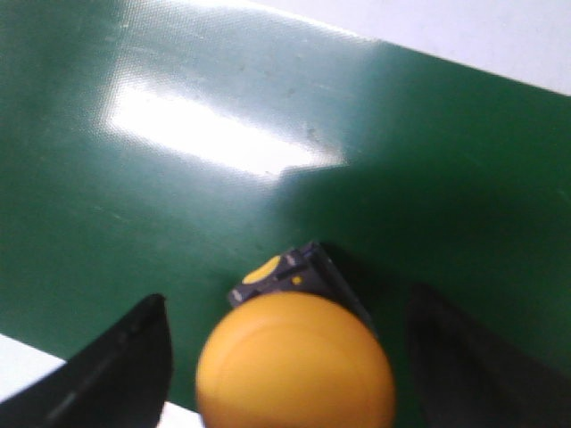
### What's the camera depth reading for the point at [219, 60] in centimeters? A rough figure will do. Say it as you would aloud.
sixteen centimetres

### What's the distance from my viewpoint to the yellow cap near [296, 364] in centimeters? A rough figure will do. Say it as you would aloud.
nine centimetres

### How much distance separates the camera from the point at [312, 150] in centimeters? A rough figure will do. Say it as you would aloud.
sixteen centimetres

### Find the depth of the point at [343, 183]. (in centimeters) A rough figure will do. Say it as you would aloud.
sixteen centimetres

